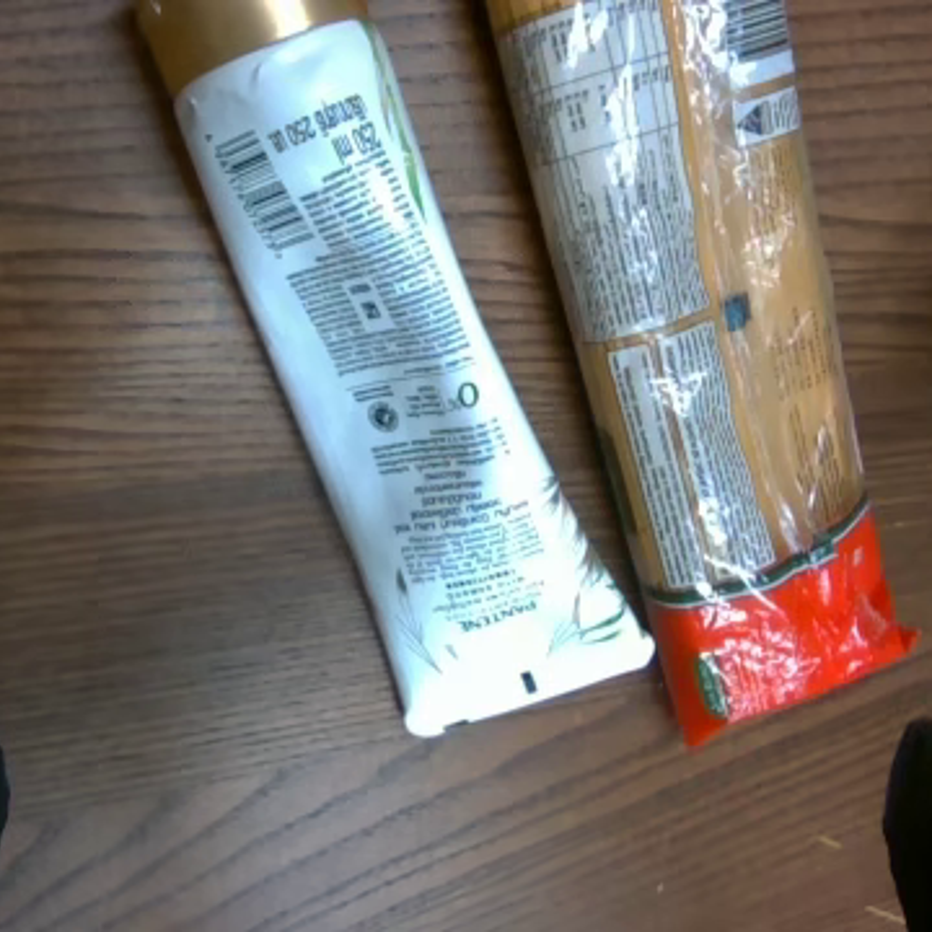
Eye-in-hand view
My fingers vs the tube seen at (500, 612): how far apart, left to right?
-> right: 1.8 centimetres
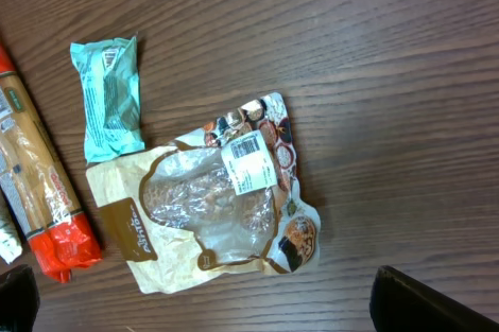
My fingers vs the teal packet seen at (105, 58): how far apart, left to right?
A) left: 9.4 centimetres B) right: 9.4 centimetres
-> A) left: 9.4 centimetres
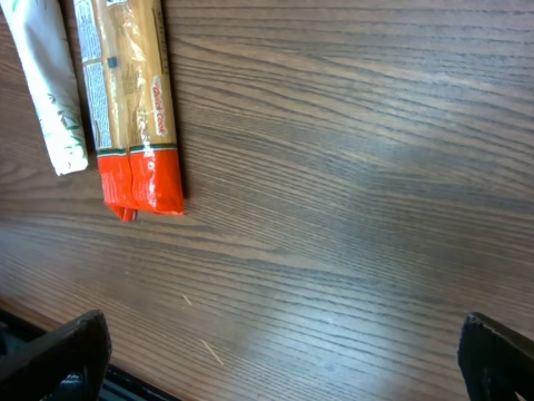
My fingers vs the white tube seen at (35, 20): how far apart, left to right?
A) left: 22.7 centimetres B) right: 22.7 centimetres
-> A) left: 22.7 centimetres
